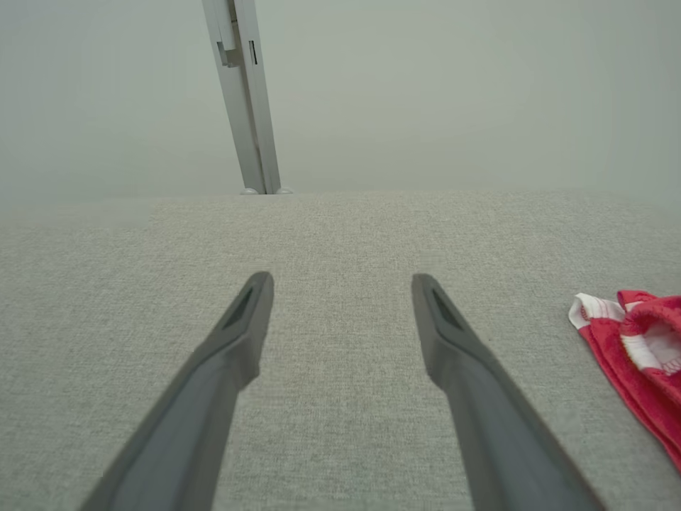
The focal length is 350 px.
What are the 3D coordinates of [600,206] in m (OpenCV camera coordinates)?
(0.268, -0.050, 0.365)

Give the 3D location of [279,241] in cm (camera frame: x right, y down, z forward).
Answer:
(-5.3, -1.2, 30.8)

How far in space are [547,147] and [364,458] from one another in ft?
2.21

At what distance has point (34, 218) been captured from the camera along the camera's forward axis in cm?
37.4

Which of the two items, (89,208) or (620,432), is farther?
(89,208)

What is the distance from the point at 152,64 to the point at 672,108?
35.41 inches

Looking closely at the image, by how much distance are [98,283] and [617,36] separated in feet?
2.54

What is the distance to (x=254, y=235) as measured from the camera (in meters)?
0.32

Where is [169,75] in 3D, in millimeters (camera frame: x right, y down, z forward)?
(-293, -309, 587)

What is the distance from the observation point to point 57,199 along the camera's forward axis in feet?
2.38

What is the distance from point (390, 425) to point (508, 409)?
0.407ft

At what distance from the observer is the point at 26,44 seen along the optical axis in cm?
55.6

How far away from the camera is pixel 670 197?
0.70 metres

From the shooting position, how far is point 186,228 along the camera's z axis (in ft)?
1.10

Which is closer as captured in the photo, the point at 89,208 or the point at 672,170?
the point at 89,208

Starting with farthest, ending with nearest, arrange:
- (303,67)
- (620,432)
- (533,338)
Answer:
(303,67) → (533,338) → (620,432)

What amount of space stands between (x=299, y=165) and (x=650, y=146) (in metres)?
0.65

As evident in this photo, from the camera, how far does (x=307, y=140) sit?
0.65 meters

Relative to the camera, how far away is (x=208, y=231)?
32.8 centimetres

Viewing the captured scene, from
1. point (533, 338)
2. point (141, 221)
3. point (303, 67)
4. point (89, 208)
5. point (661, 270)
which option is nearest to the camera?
point (533, 338)

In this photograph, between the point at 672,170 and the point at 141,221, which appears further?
the point at 672,170

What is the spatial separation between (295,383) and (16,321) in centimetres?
21.3

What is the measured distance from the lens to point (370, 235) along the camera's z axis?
12.33 inches
